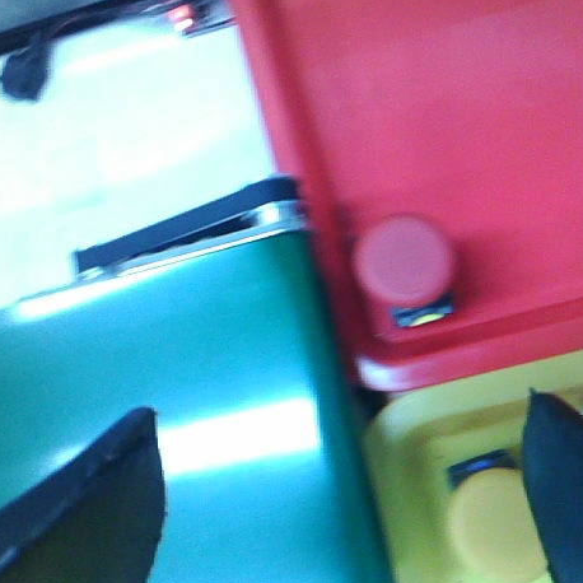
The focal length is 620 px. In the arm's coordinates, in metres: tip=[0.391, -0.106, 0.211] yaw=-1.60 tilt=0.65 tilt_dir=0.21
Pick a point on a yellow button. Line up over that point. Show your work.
Yellow button: at (491, 528)
Spot straight below the gripper: (413, 447)
Offset right in the image ~ 0.029 m
Offset up in the image ~ -0.027 m
Image right, in the arm's axes = (cos(yaw), sin(yaw)) = (cos(-1.60), sin(-1.60)) = (-0.029, -1.000)
Image up, in the arm's axes = (-sin(yaw), cos(yaw)) = (1.000, -0.029)
Move = offset right * image right + offset up * image up = 0.029 * (-0.029, -1.000) + (-0.027) * (1.000, -0.029) = (-0.028, -0.028) m
New position = tip + move = (0.391, -0.106) + (-0.028, -0.028) = (0.363, -0.134) m
Length of the move = sqrt((-0.028)**2 + (-0.028)**2) = 0.040 m
Lined up to begin with (within 0.02 m)? 0.040 >= 0.02, so no
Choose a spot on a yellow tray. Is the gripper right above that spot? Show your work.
Yellow tray: at (435, 427)
Spot straight below the gripper: (413, 447)
Offset right in the image ~ 0.010 m
Offset up in the image ~ 0.007 m
Image right, in the arm's axes = (cos(yaw), sin(yaw)) = (cos(-1.60), sin(-1.60)) = (-0.029, -1.000)
Image up, in the arm's axes = (-sin(yaw), cos(yaw)) = (1.000, -0.029)
Move = offset right * image right + offset up * image up = 0.010 * (-0.029, -1.000) + 0.007 * (1.000, -0.029) = (0.007, -0.010) m
New position = tip + move = (0.391, -0.106) + (0.007, -0.010) = (0.398, -0.116) m
Length of the move = sqrt(0.007**2 + (-0.010)**2) = 0.012 m
Lined up (within 0.02 m)? 0.012 < 0.02, so yes
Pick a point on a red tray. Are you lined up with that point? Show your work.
Red tray: at (563, 126)
Spot straight below the gripper: (413, 447)
Offset right in the image ~ 0.081 m
Offset up in the image ~ 0.149 m
Image right, in the arm's axes = (cos(yaw), sin(yaw)) = (cos(-1.60), sin(-1.60)) = (-0.029, -1.000)
Image up, in the arm's axes = (-sin(yaw), cos(yaw)) = (1.000, -0.029)
Move = offset right * image right + offset up * image up = 0.081 * (-0.029, -1.000) + 0.149 * (1.000, -0.029) = (0.147, -0.085) m
New position = tip + move = (0.391, -0.106) + (0.147, -0.085) = (0.538, -0.191) m
Length of the move = sqrt(0.147**2 + (-0.085)**2) = 0.170 m
Lined up (within 0.02 m)? 0.170 >= 0.02, so no
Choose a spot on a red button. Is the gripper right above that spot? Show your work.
Red button: at (405, 255)
Spot straight below the gripper: (413, 447)
Offset right in the image ~ 0.006 m
Offset up in the image ~ 0.067 m
Image right, in the arm's axes = (cos(yaw), sin(yaw)) = (cos(-1.60), sin(-1.60)) = (-0.029, -1.000)
Image up, in the arm's axes = (-sin(yaw), cos(yaw)) = (1.000, -0.029)
Move = offset right * image right + offset up * image up = 0.006 * (-0.029, -1.000) + 0.067 * (1.000, -0.029) = (0.067, -0.008) m
New position = tip + move = (0.391, -0.106) + (0.067, -0.008) = (0.458, -0.114) m
Length of the move = sqrt(0.067**2 + (-0.008)**2) = 0.067 m
Lined up (within 0.02 m)? 0.067 >= 0.02, so no
